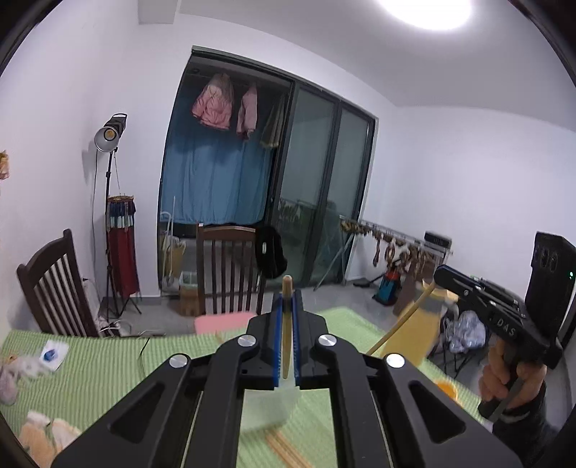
The camera sees the spot at pixel (171, 163) at a depth of 8.2 feet.
As the crow flies, the spot at pixel (308, 257) to the spot at pixel (195, 94) is 8.4 feet.
Of the spot at pixel (195, 94) and the spot at pixel (299, 417), the one farther from the camera is the spot at pixel (195, 94).
The estimated depth of the spot at pixel (303, 260) from the camera is 8.9 feet.
Looking through the camera, the spot at pixel (327, 223) is about 8.8 feet away.
The spot at pixel (308, 257) has a depth from the camera of 8.8 feet.
The z-distance from the camera to the spot at pixel (201, 69) is 5.8 feet.
